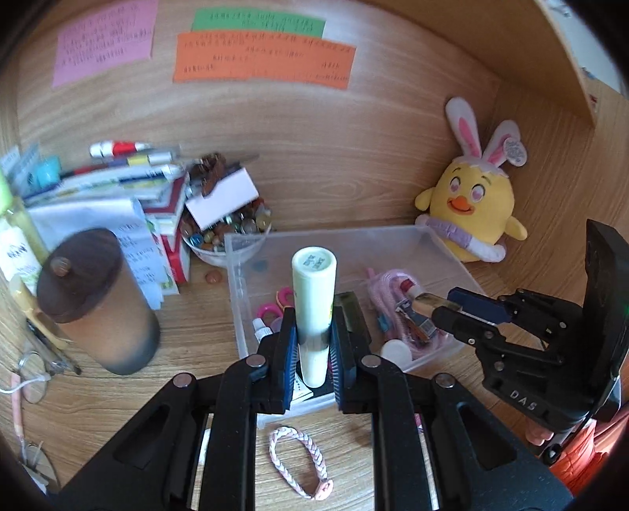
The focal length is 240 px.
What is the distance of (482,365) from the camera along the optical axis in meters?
0.111

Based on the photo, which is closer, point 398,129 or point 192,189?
point 192,189

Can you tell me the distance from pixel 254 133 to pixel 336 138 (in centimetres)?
10.9

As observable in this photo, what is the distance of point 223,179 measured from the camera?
0.220m

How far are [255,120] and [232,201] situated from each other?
0.352 ft

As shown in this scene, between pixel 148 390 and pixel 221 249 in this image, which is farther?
pixel 221 249

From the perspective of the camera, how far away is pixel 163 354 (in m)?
0.189

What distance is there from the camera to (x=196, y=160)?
0.252 meters

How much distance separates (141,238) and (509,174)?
1.800 ft

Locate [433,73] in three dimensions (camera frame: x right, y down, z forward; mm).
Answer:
(177, -271, 252)

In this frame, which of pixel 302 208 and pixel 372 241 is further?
pixel 302 208

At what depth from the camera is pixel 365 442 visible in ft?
0.535

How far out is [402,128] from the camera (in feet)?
1.026

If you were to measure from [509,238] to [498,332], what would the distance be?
0.339 meters

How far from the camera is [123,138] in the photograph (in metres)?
0.193

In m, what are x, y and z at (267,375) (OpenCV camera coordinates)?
(-0.016, 0.042, 0.075)

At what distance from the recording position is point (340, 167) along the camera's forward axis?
33.2 centimetres

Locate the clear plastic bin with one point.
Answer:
(429, 240)

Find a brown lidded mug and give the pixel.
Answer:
(98, 302)

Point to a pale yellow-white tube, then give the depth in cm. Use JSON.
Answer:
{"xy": [313, 298], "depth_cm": 9.0}
